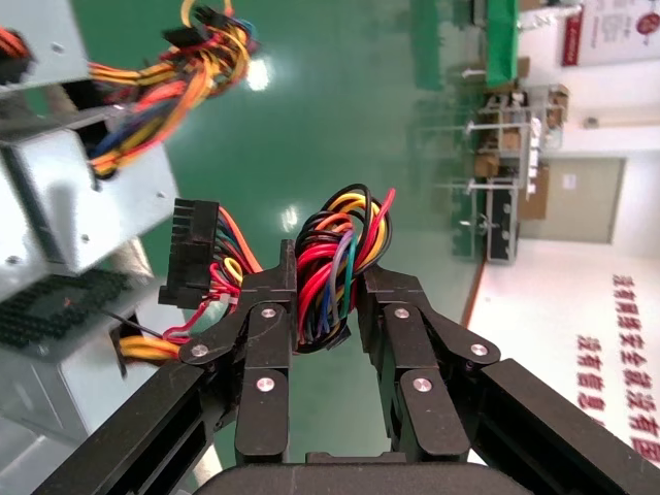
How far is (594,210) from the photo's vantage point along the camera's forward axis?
546.4cm

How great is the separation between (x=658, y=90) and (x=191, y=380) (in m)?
6.062

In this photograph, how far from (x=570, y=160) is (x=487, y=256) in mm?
1444

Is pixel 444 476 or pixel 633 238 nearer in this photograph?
pixel 444 476

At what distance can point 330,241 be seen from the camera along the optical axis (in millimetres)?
148

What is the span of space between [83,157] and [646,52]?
5.915 meters

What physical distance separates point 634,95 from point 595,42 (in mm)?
694

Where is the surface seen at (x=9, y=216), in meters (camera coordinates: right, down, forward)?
(-0.128, -0.013, 0.169)

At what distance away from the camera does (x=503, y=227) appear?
559.9cm

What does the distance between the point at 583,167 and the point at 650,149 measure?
61.5 cm

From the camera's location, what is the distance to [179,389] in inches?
3.53

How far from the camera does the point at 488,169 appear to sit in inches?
206.95

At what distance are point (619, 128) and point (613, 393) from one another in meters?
2.759

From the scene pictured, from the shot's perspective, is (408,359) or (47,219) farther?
(47,219)

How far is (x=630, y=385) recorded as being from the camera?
4.207 m

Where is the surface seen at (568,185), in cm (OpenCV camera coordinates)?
(276.2, -72.5, 543.5)

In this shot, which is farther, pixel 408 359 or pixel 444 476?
pixel 408 359

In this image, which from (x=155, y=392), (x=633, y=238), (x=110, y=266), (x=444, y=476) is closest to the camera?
(x=444, y=476)

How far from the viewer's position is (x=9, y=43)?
132mm

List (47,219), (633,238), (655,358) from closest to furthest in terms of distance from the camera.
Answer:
(47,219), (655,358), (633,238)

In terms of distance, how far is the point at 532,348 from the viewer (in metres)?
4.713

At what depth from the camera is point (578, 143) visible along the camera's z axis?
518.0 cm

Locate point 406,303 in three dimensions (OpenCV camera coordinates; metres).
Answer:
(0.020, 0.015, 0.123)
